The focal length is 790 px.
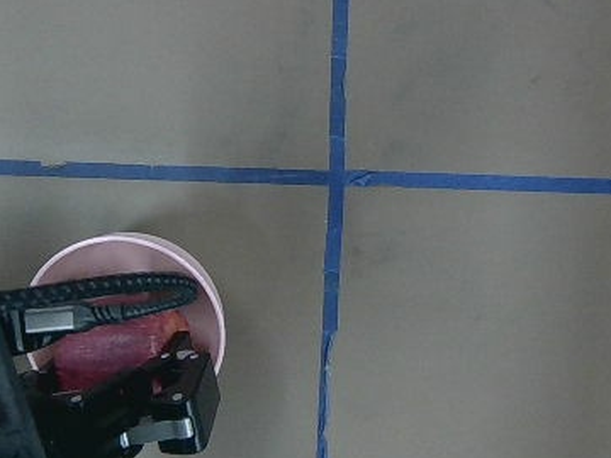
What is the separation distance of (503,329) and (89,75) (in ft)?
1.021

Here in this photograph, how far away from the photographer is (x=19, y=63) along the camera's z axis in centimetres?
49.6

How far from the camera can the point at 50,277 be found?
46.7cm

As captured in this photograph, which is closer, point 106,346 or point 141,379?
point 141,379

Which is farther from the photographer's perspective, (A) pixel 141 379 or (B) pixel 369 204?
(B) pixel 369 204

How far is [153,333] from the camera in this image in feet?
1.406

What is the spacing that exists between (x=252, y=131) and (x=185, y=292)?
116mm

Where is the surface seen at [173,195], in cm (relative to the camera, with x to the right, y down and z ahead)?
(-8.4, -2.1, 50.6)

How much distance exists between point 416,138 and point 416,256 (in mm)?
77

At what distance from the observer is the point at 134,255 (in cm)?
47.8

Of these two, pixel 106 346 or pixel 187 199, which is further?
pixel 187 199

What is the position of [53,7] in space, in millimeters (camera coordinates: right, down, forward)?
(-156, -137, 490)

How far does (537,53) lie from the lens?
487 mm

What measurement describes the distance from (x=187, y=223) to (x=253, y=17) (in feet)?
0.447

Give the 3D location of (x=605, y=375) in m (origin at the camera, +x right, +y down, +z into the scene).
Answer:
(0.198, 0.097, 0.517)

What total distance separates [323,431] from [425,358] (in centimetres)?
8.4

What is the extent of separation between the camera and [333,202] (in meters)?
0.504

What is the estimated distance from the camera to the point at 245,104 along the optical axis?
496mm

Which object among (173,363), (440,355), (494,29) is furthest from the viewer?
(440,355)

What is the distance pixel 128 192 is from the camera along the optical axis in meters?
0.507

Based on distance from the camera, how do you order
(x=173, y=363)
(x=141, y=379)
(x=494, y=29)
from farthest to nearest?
1. (x=494, y=29)
2. (x=173, y=363)
3. (x=141, y=379)

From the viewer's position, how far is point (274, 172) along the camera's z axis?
1.649 ft

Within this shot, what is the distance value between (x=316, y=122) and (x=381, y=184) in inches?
2.23
